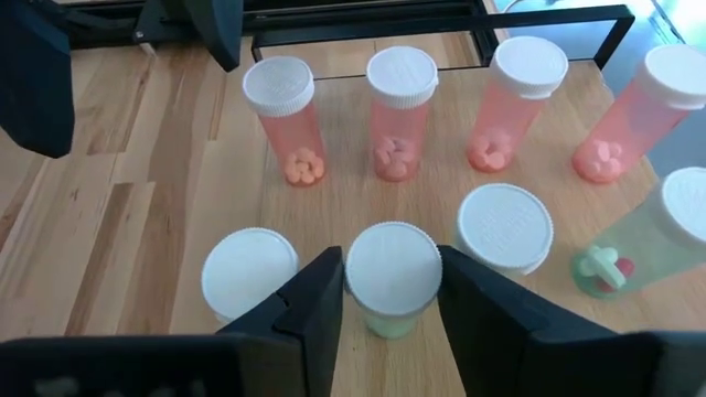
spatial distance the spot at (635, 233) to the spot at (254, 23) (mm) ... 481
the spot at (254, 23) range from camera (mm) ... 464
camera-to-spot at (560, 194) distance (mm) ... 172
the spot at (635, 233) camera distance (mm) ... 117
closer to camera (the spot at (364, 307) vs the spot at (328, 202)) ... spot at (364, 307)
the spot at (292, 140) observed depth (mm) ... 151
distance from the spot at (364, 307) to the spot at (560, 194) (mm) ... 129
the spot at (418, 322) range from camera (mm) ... 147
